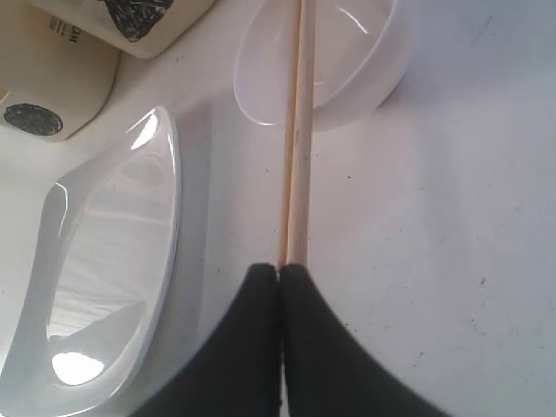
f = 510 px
### Is point 63,154 less than 40cm away from where the picture was taken?
[a] No
[b] Yes
[a] No

### Point 470,133 or point 118,237: which one is nearer the camera?
[a] point 118,237
[b] point 470,133
[b] point 470,133

### Which of these two is further from the camera: point 104,128, point 526,337?
[a] point 104,128
[b] point 526,337
[a] point 104,128

### Please tell me the depth of point 495,240 as seen from the camera.
[a] 81cm
[b] 22cm
[c] 42cm
[d] 12cm
[b] 22cm

### Between point 497,88 and point 63,154, how far is it?
[a] 89cm
[b] 54cm
[b] 54cm

